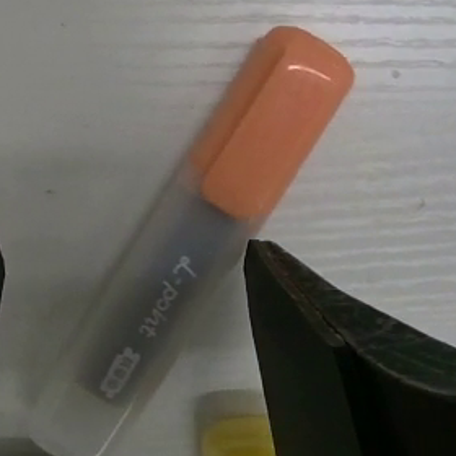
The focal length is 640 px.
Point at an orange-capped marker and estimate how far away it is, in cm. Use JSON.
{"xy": [280, 101], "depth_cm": 14.2}
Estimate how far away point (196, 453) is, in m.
0.17
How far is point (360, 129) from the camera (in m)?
0.16
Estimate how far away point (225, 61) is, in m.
0.16
